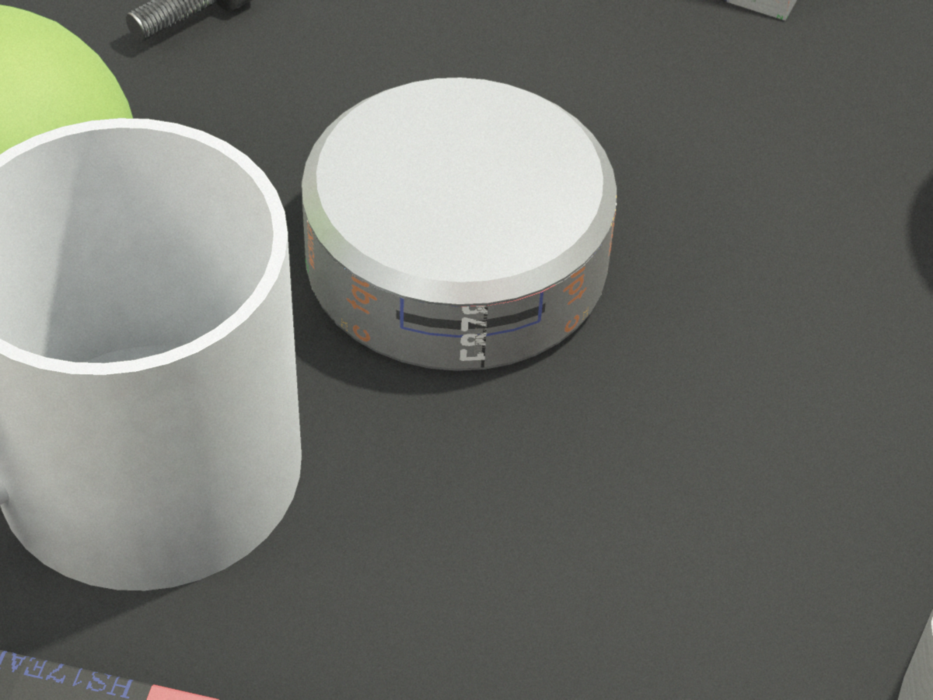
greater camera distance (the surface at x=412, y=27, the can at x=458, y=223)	the surface at x=412, y=27
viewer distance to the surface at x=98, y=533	43.6 centimeters
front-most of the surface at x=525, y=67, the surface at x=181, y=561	the surface at x=181, y=561
